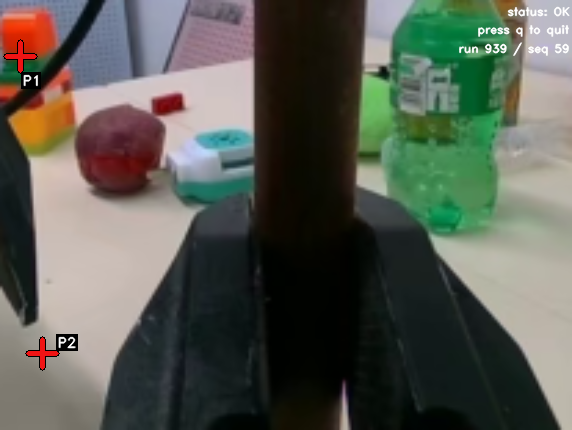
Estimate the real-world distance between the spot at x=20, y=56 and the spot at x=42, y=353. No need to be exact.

About 33 centimeters apart.

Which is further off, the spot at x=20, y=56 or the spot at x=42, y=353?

It would be the spot at x=20, y=56.

